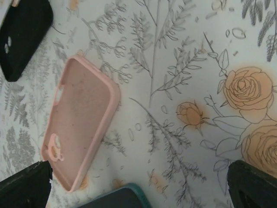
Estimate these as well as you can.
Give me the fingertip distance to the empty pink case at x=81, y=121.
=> 12.4cm
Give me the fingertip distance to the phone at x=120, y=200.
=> 9.9cm
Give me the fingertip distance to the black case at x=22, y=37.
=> 26.2cm
